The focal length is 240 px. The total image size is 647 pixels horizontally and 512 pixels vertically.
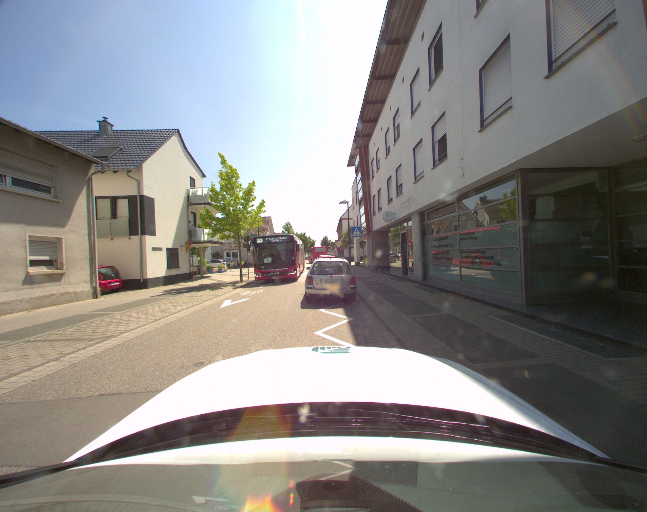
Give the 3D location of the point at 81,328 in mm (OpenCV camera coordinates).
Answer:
(-6162, 1809, 6052)

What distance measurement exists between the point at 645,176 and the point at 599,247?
650cm

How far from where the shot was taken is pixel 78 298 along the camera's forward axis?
10015 mm

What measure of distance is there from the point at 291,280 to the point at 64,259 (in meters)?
10.2

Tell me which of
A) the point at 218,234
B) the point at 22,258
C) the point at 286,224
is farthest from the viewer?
the point at 286,224

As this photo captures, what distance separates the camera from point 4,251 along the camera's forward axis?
7697mm

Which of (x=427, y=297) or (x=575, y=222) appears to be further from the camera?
(x=427, y=297)

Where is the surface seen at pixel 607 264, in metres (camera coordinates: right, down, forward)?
(6.46, 0.22, 5.61)

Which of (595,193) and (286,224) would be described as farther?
(286,224)

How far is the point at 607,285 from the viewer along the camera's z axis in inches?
221

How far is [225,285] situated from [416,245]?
36.0ft

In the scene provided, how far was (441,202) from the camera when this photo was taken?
882 cm

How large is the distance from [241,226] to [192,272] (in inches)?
281

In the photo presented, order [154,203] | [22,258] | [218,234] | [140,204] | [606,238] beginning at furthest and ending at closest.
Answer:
[218,234] > [154,203] > [140,204] > [22,258] > [606,238]

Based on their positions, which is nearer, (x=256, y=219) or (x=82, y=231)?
(x=82, y=231)

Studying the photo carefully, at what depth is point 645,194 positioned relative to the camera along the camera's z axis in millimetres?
1213

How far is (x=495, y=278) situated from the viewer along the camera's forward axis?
6374 millimetres

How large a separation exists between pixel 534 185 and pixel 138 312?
12.6 metres

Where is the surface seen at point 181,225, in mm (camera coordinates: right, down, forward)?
(-10763, -2134, 17742)

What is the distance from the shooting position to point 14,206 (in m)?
8.01

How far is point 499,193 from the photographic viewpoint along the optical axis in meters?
7.86

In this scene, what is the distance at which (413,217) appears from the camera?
11.1 meters

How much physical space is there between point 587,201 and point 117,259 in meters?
20.1
